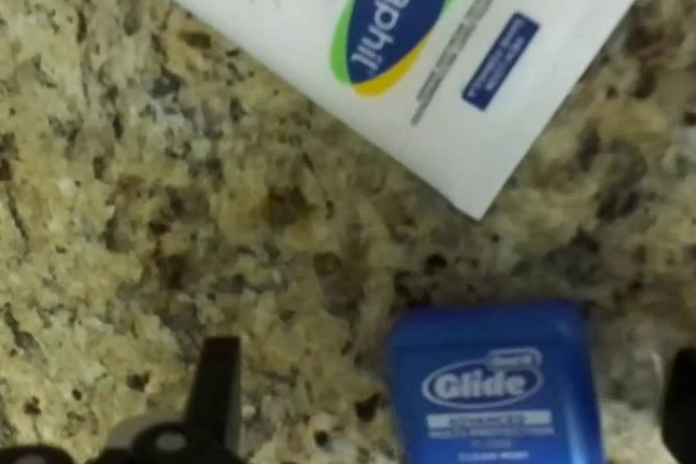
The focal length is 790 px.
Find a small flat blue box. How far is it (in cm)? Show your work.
Location: (500, 425)
Opposite edges: (399, 439), (599, 414)
Apparent size = √((599 − 399)² + (439 − 414)²) = 202 px
Real size ≈ 4.0 cm
Depth = focal length × real size ÷ apparent size = 790 × 4.0 ÷ 202 = 15.6 cm
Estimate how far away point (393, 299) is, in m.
0.18
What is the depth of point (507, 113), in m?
0.15
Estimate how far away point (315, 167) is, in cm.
17.7
